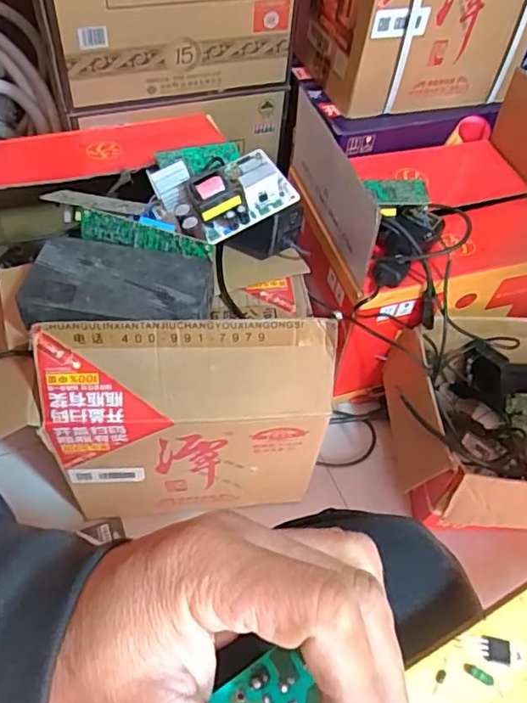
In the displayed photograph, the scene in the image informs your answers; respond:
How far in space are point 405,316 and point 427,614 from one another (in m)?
0.574

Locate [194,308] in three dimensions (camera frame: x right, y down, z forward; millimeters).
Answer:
(-72, -46, 609)

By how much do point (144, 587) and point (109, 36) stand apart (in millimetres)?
856

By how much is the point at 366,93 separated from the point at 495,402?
0.536 m

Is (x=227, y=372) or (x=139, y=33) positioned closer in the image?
(x=227, y=372)

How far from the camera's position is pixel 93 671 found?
18.0 cm

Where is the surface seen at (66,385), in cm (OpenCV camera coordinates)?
(-20.3, 3.4, 60.4)

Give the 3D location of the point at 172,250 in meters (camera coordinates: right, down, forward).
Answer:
(-0.102, -0.115, 0.649)

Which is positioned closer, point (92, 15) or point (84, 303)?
point (84, 303)

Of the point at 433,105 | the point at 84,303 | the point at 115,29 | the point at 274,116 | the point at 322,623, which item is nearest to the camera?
the point at 322,623

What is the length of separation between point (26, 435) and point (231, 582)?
51.1cm

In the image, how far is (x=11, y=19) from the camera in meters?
1.105

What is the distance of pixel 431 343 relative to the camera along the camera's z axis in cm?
85.2

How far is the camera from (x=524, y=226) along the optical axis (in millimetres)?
852

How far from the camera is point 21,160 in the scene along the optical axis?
0.839m

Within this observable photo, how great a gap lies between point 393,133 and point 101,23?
0.478 meters

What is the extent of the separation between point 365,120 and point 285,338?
51.1 centimetres

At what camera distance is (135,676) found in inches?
6.98

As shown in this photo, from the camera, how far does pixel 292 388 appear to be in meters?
0.616

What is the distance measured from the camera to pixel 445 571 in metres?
0.338

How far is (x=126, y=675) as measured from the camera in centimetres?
17.7

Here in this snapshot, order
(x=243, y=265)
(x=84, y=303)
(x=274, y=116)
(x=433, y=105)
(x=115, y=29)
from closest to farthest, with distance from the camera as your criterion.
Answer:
(x=84, y=303) < (x=243, y=265) < (x=115, y=29) < (x=433, y=105) < (x=274, y=116)

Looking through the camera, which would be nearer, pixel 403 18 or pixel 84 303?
pixel 84 303
